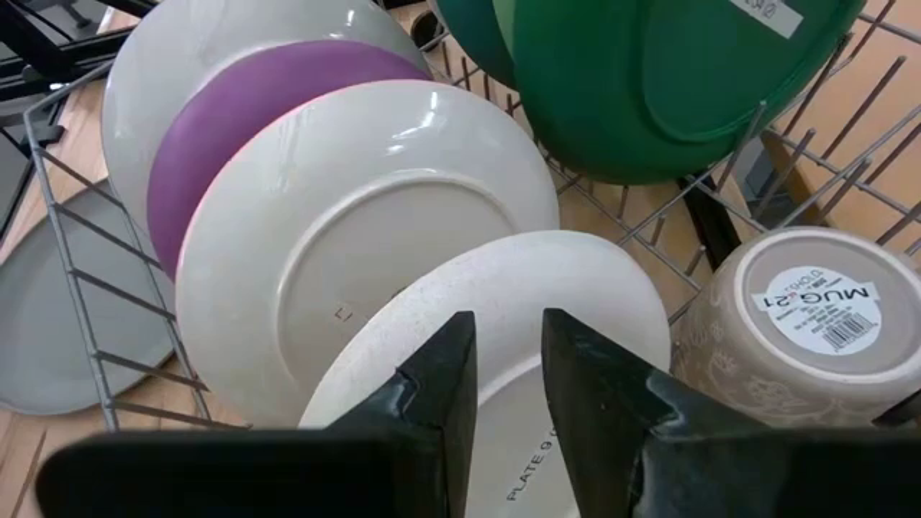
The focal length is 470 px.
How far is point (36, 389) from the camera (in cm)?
43.2
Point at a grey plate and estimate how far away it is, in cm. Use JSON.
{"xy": [46, 376], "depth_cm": 43.6}
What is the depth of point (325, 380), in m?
0.16
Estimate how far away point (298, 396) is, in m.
0.23
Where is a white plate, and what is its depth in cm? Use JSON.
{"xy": [395, 174], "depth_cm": 20.5}
